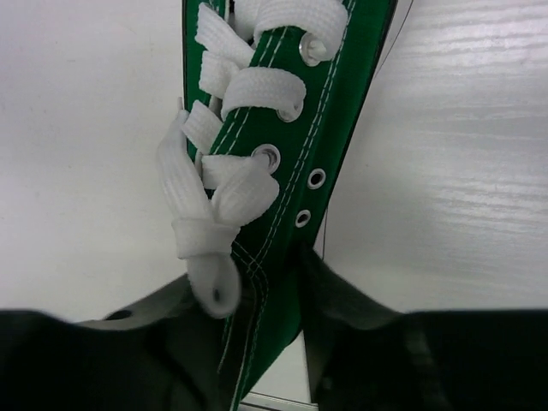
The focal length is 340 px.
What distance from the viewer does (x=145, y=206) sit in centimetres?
20.4

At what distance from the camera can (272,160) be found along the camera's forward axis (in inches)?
4.00

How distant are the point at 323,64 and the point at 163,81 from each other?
0.109 meters

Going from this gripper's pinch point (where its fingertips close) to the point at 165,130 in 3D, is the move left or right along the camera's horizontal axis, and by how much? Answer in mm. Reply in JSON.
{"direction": "left", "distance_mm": 55}

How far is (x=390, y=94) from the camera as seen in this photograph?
0.147 meters

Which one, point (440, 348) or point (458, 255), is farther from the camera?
point (458, 255)

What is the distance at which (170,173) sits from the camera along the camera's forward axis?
0.094 m

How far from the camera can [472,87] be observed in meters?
0.137

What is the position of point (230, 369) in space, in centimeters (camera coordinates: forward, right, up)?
(12.0, -1.6, -5.8)

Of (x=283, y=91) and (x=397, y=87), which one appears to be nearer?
(x=283, y=91)

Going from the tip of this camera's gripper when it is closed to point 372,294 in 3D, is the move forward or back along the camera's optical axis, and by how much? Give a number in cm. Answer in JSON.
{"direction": "forward", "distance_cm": 2.9}

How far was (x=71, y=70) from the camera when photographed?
19.0 cm

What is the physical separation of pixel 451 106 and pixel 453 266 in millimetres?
75

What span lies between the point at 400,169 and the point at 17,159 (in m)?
0.240

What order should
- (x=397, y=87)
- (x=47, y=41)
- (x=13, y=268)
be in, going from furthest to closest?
(x=13, y=268) > (x=47, y=41) > (x=397, y=87)

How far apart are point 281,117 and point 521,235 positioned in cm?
12.5

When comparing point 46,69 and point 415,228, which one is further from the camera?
point 46,69

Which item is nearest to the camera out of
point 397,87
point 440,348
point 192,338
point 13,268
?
point 440,348

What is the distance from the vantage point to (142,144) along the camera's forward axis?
19.1 cm

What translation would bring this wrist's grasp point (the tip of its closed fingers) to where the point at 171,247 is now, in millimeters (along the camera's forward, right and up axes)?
(59, -59, -5)

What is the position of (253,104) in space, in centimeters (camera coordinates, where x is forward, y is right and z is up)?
(9.1, -0.6, 2.8)

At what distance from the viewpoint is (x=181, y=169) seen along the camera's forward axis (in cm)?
9.4

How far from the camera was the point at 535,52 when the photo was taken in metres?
0.128

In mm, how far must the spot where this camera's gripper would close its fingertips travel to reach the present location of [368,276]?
62

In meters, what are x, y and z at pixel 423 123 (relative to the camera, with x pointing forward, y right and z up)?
(0.147, 0.064, 0.037)

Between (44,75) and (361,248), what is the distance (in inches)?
8.11
